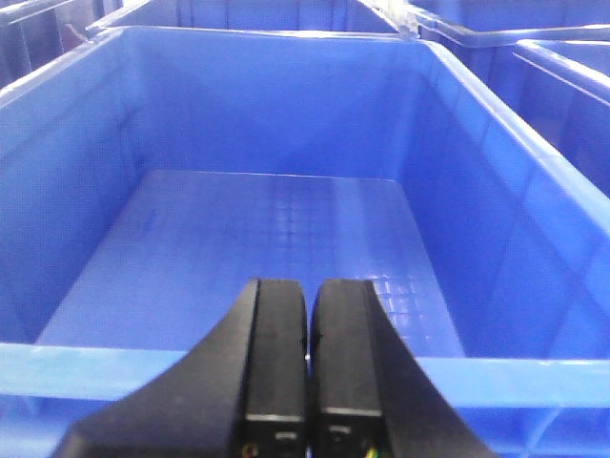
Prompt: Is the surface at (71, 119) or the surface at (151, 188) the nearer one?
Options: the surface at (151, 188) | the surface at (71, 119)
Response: the surface at (71, 119)

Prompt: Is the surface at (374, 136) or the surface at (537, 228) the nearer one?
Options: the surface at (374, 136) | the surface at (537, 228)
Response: the surface at (537, 228)

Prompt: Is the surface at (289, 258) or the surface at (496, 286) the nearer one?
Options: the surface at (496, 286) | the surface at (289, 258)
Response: the surface at (496, 286)

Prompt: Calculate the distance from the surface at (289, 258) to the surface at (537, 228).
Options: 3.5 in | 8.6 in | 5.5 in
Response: 8.6 in

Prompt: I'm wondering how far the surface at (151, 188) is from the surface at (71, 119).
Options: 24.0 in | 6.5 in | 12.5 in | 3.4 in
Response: 6.5 in

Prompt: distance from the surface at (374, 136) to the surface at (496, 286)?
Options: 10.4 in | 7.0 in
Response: 10.4 in

